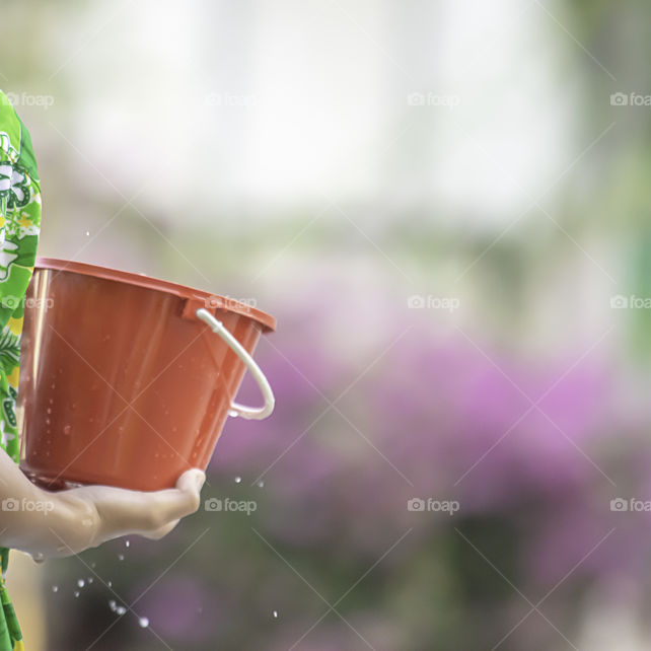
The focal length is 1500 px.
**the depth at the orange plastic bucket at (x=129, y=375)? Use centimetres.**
116.7 cm

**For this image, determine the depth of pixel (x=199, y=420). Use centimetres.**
121.0 cm

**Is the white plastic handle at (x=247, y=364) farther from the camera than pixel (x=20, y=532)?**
yes

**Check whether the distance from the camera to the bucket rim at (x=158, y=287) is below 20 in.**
no

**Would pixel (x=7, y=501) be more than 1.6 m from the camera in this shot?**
no

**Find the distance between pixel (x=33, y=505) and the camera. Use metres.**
0.990 m

